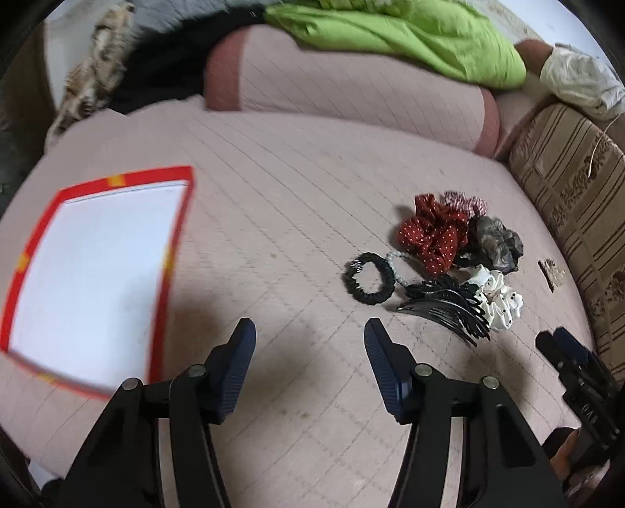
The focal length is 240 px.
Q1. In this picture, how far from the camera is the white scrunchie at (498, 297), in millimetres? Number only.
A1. 209

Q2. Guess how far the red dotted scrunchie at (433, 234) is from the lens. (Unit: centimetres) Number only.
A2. 25.2

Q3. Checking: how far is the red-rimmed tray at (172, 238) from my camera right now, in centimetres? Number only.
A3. 19.7

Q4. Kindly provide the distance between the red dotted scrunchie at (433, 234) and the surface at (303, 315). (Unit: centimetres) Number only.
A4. 17.4

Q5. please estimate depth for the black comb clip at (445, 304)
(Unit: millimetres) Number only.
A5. 204

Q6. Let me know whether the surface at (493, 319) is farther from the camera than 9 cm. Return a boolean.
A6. True

